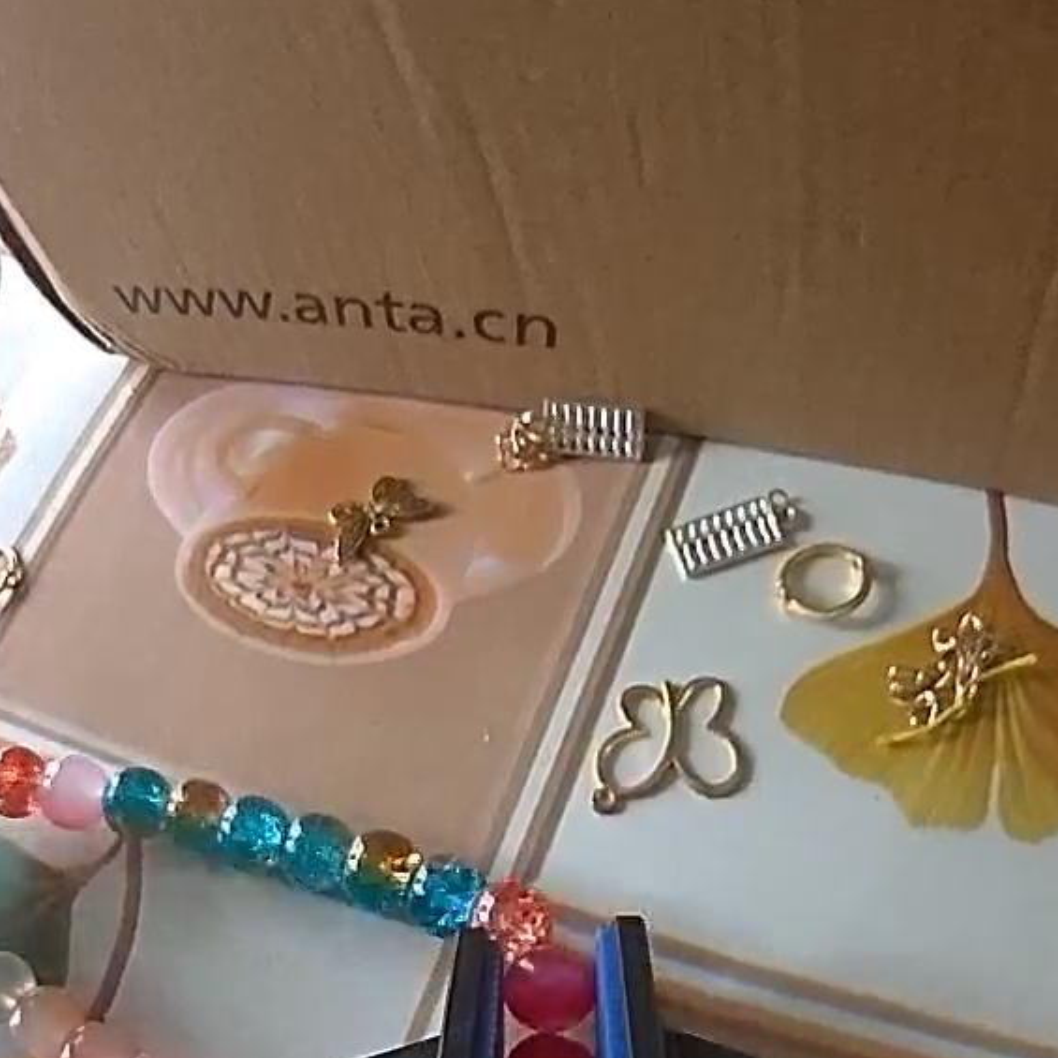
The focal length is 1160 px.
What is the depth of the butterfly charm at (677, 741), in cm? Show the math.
True size ~ 1.8 cm
Opposite edges: (597, 753), (738, 732)
Size in pixels = sqrt((738 - 597)**2 + (753 - 732)**2) = 143 px
Distance from the camera = focal length * true size / size in pixels = 1160 * 1.8 / 143 = 14.6 cm
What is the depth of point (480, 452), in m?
0.170
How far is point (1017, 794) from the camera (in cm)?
13.7
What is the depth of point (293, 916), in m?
0.144
